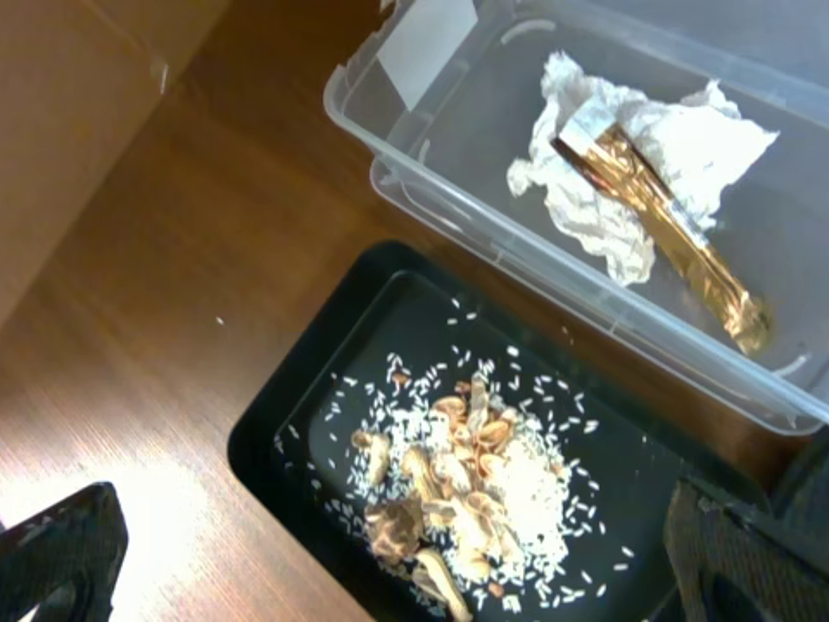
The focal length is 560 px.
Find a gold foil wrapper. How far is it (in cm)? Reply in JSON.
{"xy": [612, 163], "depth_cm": 32.4}
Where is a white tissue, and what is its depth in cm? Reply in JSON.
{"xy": [696, 140], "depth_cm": 32.1}
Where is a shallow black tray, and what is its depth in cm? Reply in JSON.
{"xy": [389, 308], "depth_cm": 39.8}
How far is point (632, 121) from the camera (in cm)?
33.1
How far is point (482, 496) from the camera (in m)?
0.34
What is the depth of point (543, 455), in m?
0.34
